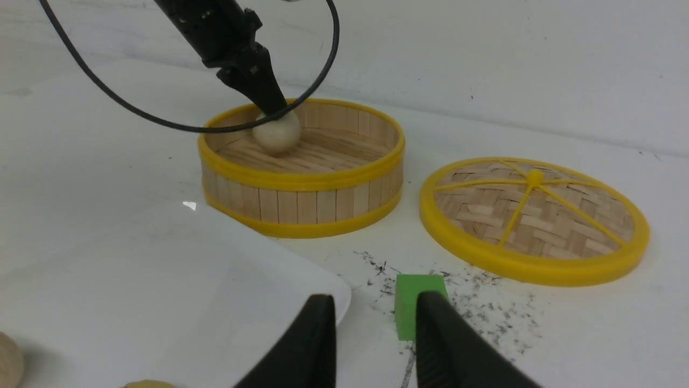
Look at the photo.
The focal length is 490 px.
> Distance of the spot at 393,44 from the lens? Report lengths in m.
0.757 m.
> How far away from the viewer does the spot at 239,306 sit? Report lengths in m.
0.379 m.
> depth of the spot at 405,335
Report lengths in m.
0.355 m.
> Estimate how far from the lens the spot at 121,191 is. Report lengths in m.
0.535 m.
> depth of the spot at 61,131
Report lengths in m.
0.675 m.
